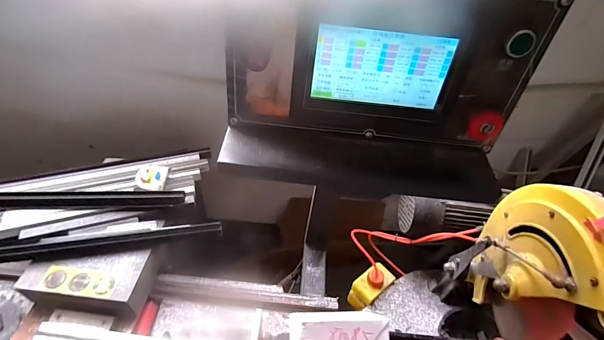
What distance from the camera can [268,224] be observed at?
4.616 ft

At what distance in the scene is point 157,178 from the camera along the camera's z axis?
0.784 metres

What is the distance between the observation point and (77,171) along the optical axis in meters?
0.828

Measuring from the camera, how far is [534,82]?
0.930 m

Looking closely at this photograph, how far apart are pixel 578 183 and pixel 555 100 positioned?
0.236 metres

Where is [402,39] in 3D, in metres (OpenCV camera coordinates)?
(0.111, -0.144, 0.371)

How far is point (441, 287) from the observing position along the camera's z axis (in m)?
0.765

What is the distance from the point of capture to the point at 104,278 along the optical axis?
66.9 cm

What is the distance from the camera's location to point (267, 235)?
1.410 metres

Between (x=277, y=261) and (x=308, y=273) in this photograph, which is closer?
(x=308, y=273)

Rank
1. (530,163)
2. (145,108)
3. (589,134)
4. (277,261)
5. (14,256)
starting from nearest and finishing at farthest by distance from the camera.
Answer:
1. (14,256)
2. (589,134)
3. (530,163)
4. (277,261)
5. (145,108)

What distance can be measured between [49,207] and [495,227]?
939 millimetres

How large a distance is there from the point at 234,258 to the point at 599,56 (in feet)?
4.420

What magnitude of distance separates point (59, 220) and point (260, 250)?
0.798m

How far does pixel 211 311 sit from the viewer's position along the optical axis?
754 mm

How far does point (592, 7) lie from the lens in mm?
763

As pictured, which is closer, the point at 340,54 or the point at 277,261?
the point at 340,54

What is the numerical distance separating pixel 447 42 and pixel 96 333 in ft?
2.445

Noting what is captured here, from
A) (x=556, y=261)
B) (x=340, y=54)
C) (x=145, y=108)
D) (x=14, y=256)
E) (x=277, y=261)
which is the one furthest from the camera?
(x=145, y=108)

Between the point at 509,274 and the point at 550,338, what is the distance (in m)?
0.097

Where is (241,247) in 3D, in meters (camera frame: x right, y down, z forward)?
(-0.255, 0.329, 1.423)

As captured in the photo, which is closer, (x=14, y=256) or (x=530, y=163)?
(x=14, y=256)

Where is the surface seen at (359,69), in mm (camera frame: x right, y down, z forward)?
(67, -118, 394)
